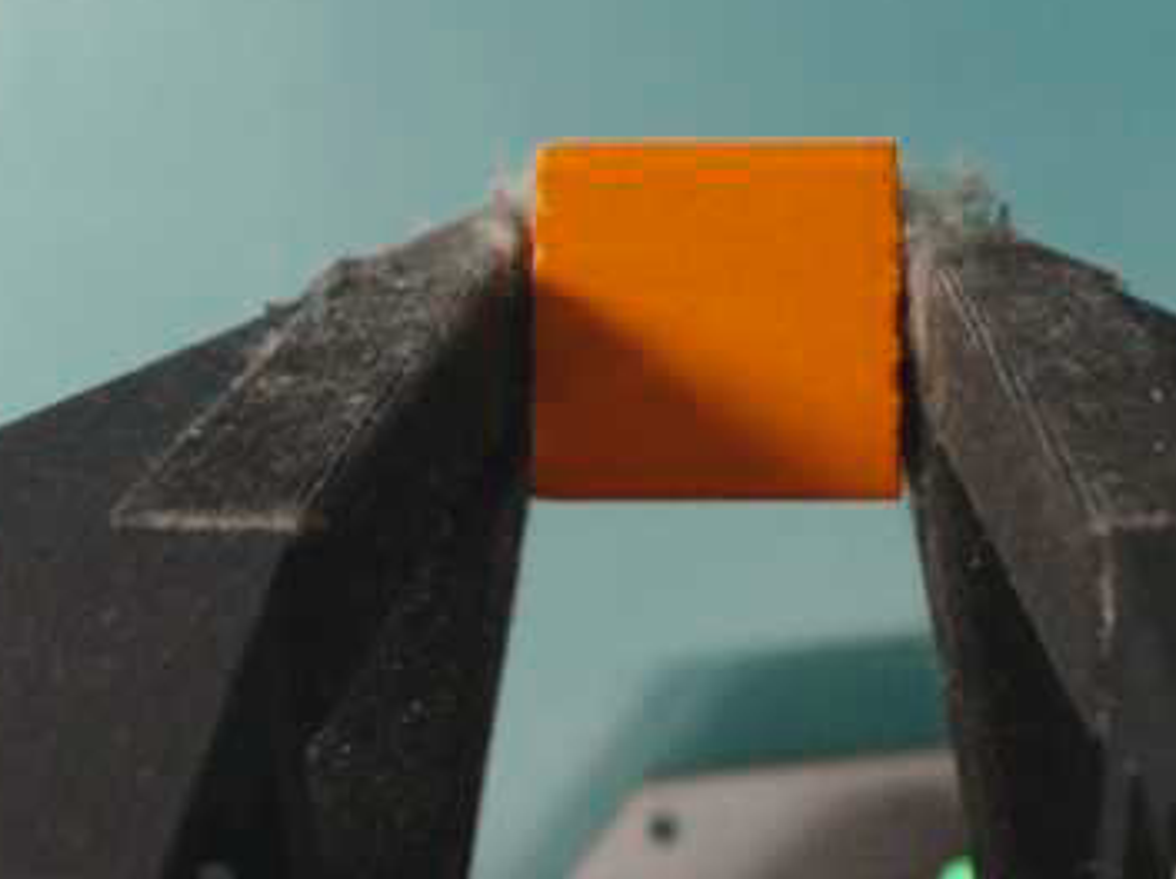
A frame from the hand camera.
**Give me the width of the block, please.**
I'd say 2.3 cm.

